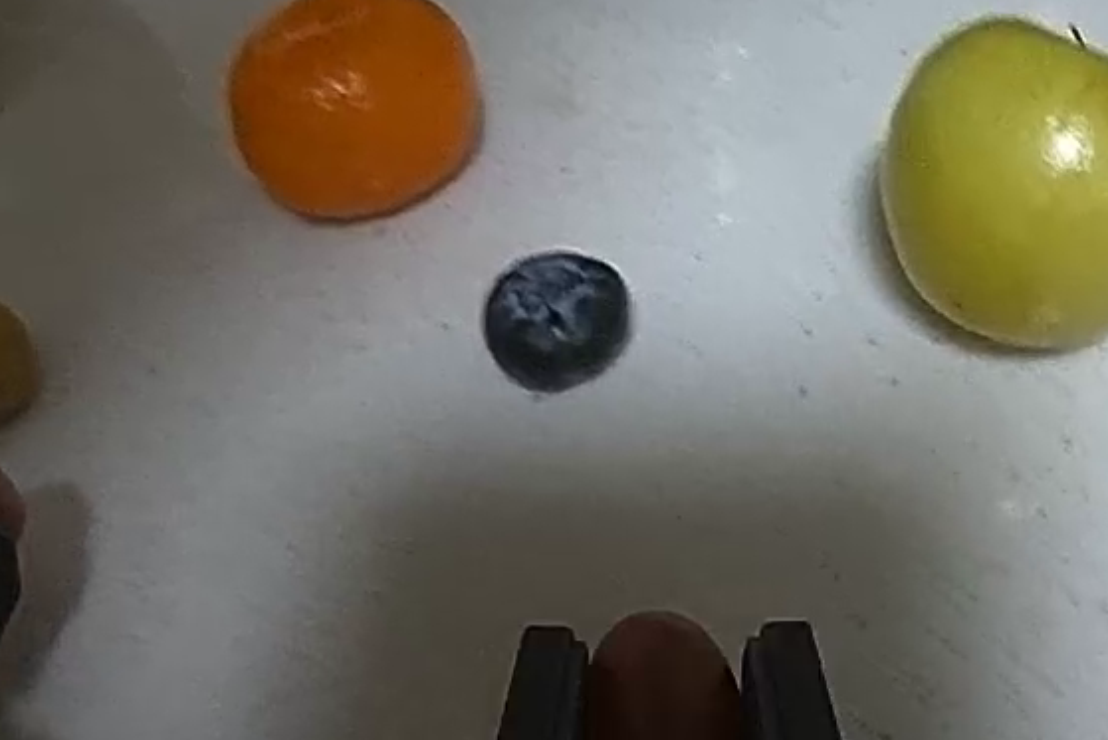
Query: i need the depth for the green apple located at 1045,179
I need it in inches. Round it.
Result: around 6 inches
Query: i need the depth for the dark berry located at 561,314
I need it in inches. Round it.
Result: around 7 inches
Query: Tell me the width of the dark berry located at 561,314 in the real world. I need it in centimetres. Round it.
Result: around 2 centimetres
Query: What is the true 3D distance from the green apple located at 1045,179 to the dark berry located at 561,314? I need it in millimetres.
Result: around 70 millimetres
